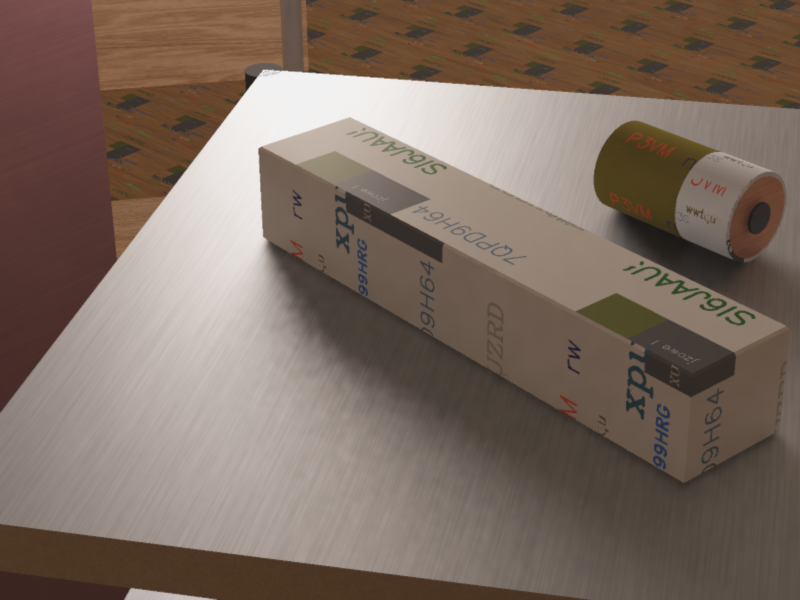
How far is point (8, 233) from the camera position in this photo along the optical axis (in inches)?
51.42

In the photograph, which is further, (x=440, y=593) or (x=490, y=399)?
(x=490, y=399)

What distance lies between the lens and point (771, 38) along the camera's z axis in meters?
4.223

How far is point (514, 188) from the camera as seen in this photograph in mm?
672

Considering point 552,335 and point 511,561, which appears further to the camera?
point 552,335

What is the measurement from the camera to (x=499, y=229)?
1.844ft

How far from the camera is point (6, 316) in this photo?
4.365 ft

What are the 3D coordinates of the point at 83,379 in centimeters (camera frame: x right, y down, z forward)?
(-9.8, 2.5, 55.5)

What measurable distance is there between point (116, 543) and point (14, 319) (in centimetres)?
88.1

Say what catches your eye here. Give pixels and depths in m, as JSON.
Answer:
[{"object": "battery", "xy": [690, 190], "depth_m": 0.611}]

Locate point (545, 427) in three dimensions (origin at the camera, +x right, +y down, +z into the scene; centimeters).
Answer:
(4.3, 3.8, 52.8)

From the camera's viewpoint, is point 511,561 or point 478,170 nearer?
point 511,561

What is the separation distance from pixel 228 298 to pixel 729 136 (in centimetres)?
22.9

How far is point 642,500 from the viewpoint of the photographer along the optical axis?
1.626 feet

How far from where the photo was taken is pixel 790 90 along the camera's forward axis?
3.942 m

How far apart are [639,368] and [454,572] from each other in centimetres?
8.1

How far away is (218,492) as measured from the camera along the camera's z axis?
50.1cm

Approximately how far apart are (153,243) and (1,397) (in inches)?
29.70
